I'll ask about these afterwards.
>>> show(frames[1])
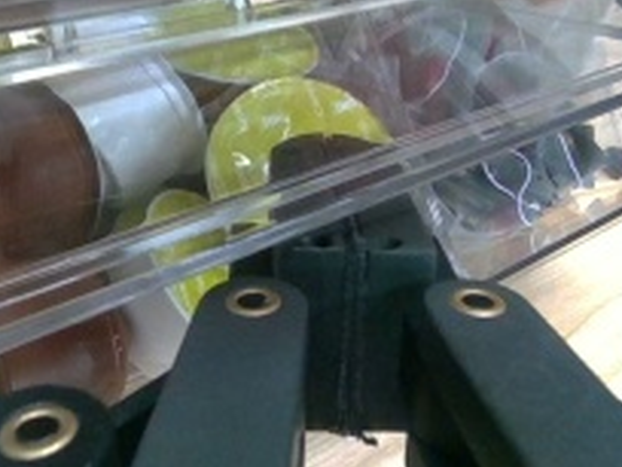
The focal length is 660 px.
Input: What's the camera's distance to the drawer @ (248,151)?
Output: 16.4cm
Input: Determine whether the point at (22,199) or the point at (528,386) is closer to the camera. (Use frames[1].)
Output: the point at (528,386)
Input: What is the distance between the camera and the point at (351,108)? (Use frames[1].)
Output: 18.0cm
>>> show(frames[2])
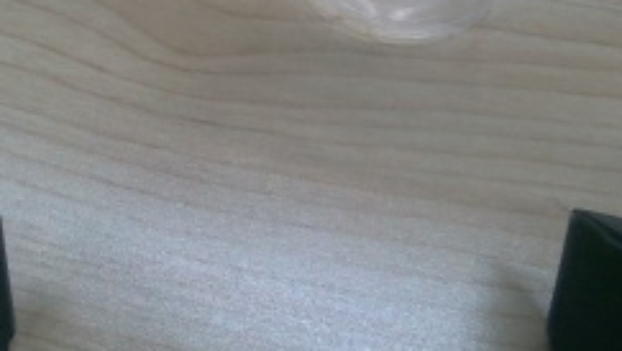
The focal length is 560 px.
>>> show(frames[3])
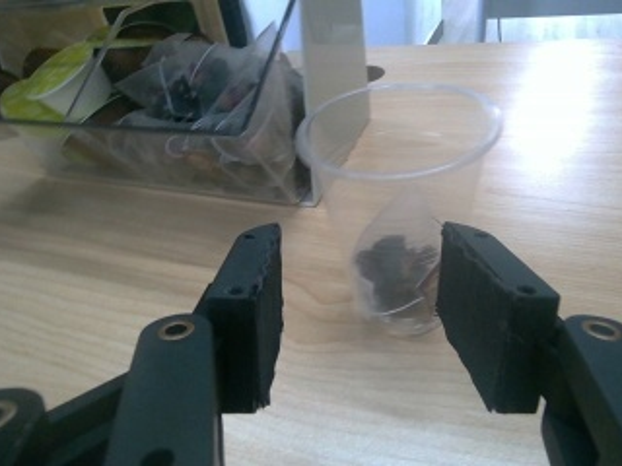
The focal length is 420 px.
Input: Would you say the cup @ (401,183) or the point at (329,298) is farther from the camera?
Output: the point at (329,298)
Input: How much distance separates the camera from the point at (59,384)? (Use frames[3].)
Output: 20.4cm
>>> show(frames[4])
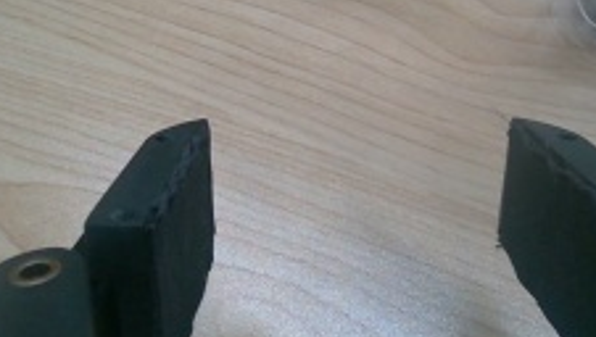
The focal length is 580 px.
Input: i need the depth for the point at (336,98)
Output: 16.1cm
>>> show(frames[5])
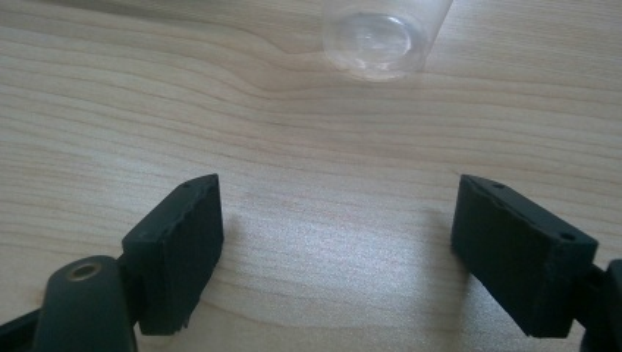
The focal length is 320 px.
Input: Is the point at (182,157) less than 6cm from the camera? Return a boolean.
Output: false
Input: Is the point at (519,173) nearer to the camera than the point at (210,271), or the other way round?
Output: the point at (210,271)
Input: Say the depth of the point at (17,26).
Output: 15.9cm
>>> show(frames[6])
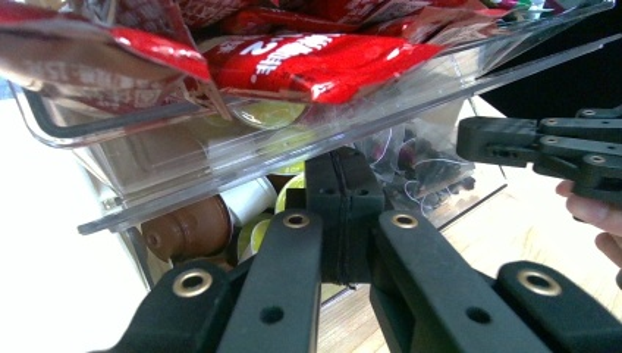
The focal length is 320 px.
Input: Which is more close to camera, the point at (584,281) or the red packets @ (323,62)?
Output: the red packets @ (323,62)
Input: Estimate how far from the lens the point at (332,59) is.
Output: 5.2cm
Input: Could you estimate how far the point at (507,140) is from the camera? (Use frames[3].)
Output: 29.6cm
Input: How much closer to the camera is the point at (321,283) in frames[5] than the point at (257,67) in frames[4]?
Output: 7.2cm
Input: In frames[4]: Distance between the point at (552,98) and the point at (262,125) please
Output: 8.0cm
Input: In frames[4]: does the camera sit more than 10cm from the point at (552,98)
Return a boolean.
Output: true
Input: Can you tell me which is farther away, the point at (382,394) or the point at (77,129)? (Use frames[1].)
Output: the point at (77,129)
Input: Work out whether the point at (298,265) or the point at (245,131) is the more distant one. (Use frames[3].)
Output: the point at (298,265)
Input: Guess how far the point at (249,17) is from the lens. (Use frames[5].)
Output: 16.1cm
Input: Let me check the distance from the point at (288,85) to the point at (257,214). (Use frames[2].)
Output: 3.1cm
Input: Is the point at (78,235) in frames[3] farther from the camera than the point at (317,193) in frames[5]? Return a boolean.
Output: true
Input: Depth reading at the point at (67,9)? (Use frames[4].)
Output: 19.6cm
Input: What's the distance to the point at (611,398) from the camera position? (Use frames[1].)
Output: 6.3cm
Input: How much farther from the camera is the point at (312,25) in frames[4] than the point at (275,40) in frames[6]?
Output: 12.0cm
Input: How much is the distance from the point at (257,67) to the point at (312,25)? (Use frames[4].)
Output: 2.5cm
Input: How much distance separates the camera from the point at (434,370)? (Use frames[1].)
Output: 7.5cm
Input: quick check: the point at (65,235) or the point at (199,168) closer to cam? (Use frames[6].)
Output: the point at (199,168)
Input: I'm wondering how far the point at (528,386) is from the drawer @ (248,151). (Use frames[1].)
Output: 11.1cm
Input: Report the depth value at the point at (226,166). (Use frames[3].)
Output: 25.3cm
